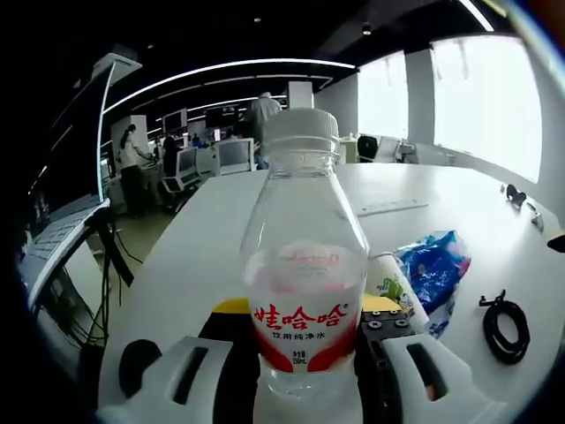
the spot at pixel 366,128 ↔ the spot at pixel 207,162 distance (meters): 3.39
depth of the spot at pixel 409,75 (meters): 2.07
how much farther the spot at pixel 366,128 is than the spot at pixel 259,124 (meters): 1.49
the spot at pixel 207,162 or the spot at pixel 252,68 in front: spot at pixel 207,162
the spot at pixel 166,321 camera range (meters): 0.17
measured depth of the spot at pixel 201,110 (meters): 4.18
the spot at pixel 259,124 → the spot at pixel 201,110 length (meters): 3.55
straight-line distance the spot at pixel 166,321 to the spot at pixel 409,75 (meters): 3.77
